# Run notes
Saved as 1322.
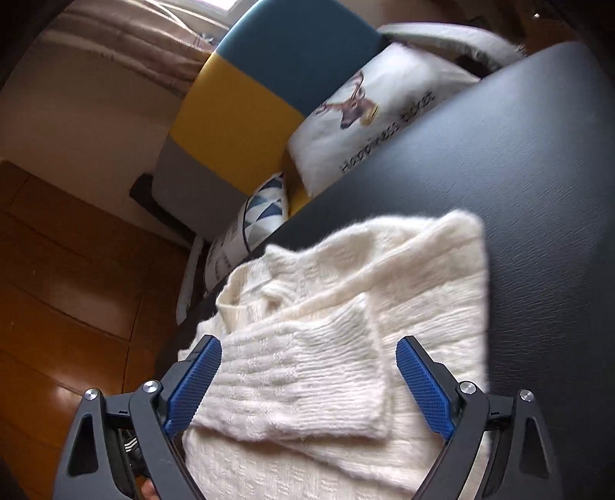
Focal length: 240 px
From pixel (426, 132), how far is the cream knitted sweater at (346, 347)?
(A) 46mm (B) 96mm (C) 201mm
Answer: (C) 201mm
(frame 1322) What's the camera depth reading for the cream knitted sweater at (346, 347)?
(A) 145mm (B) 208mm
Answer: (A) 145mm
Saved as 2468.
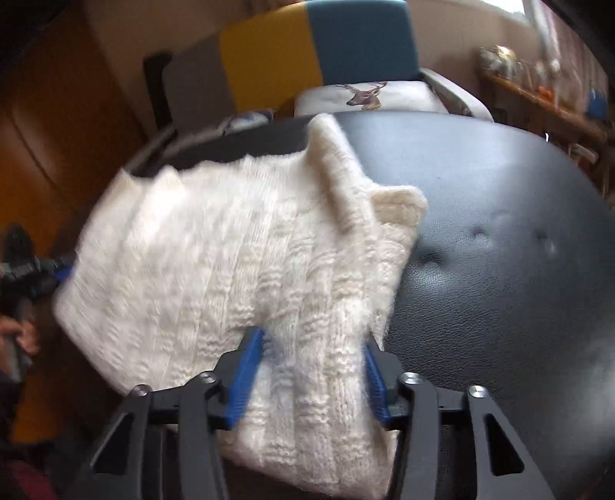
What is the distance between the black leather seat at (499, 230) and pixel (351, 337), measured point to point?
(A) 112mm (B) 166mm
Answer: (B) 166mm
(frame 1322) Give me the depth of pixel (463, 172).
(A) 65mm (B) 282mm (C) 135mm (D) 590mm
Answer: (C) 135mm
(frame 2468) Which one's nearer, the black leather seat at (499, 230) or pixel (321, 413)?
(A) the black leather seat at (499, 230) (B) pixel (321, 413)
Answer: (B) pixel (321, 413)
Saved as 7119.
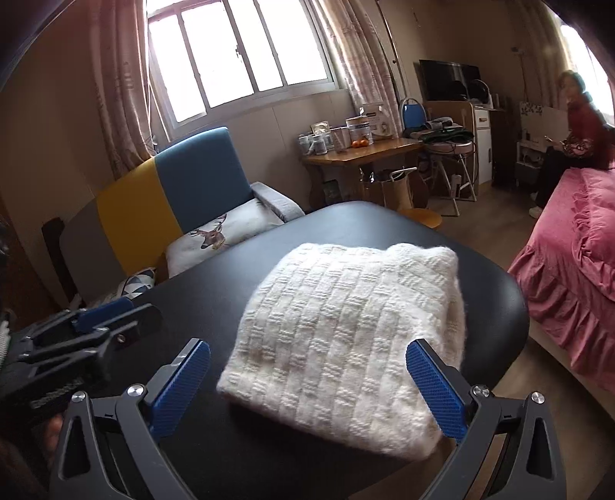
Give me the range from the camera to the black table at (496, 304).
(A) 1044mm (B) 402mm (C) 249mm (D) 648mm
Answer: (C) 249mm
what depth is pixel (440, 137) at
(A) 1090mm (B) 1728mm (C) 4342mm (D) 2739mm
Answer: (A) 1090mm
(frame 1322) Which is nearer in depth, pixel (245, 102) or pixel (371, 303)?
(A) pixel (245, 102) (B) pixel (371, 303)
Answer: (B) pixel (371, 303)
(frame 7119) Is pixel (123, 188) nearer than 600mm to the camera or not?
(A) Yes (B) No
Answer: (B) No
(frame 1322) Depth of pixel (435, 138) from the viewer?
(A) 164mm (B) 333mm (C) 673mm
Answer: (A) 164mm
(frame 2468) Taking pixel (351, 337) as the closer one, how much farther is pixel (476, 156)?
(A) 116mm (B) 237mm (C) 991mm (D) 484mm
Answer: (A) 116mm
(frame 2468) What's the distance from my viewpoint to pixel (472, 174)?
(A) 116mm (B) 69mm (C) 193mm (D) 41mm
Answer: (C) 193mm
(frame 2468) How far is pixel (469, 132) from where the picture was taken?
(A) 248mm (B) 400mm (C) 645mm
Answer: (A) 248mm
